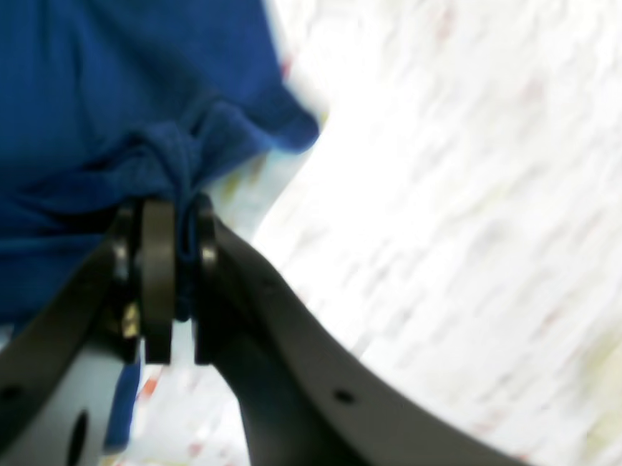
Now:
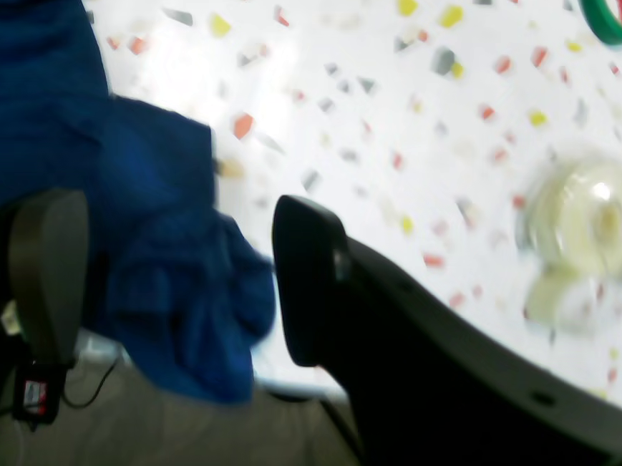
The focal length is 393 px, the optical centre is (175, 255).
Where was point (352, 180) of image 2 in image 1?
[396, 345]
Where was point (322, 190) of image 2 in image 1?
[369, 353]
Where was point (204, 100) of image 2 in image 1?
hidden
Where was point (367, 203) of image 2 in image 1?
[413, 365]
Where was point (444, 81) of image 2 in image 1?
[478, 258]
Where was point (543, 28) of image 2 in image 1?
[573, 206]
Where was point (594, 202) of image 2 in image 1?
out of view
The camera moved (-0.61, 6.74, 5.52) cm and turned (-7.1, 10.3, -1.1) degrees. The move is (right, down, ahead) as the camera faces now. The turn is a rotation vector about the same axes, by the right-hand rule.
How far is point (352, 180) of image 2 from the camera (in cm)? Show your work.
Same point in image 1: (396, 345)
Lens distortion: small
Without the rotation = (396, 345) rotated by (7.1, -10.3, 1.1) degrees = (306, 293)
Shift in y = 293 - 180 = 113 px
Pixels from centre = 293 - 255 = 38 px
Depth = (focal length × move down - pixels from centre × move ahead) / shift = (393 × 6.74 - 38 × 5.52) / 113 = (2648.82 - 209.76) / 113 = 2439.06 / 113 = 21.6 cm
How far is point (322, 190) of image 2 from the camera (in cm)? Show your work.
Same point in image 1: (369, 353)
Lens distortion: small
Without the rotation = (369, 353) rotated by (7.1, -10.3, 1.1) degrees = (283, 300)
Shift in y = 300 - 190 = 110 px
Pixels from centre = 300 - 255 = 45 px
Depth = (focal length × move down - pixels from centre × move ahead) / shift = (393 × 6.74 - 45 × 5.52) / 110 = (2648.82 - 248.4) / 110 = 2400.42 / 110 = 21.8 cm
